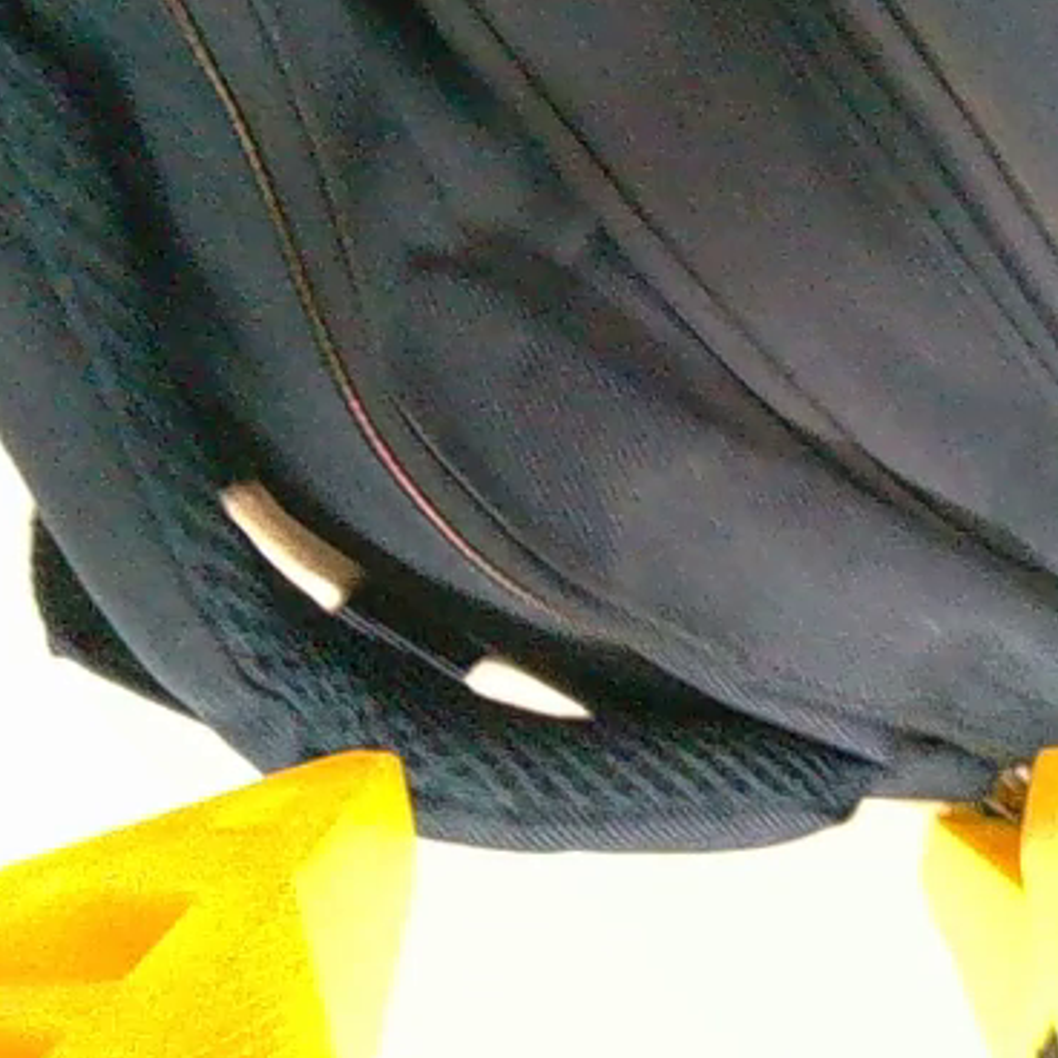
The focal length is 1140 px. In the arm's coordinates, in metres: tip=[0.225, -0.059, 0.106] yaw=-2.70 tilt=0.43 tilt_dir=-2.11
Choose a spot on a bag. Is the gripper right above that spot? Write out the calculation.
Bag: pixel (835, 231)
Where the gripper would land: (582, 607)
Offset right in the picture ≈ 0.030 m
Offset up in the picture ≈ 0.044 m
Picture right, in the arm's axes = (cos(yaw), sin(yaw)) = (cos(-2.70), sin(-2.70)) = (-0.904, -0.427)
Picture up, in the arm's axes = (-sin(yaw), cos(yaw)) = (0.427, -0.904)
Move = offset right · picture right + offset up · picture up = 0.030 · (-0.904, -0.427) + 0.044 · (0.427, -0.904) = (-0.008, -0.053) m
Target = tip + move = (0.225, -0.059) + (-0.008, -0.053) = (0.217, -0.112) m
Length of the move = √((-0.008)² + (-0.053)²) = 0.054 m
Lined up (within 0.02 m)? 0.054 ≥ 0.02, so no
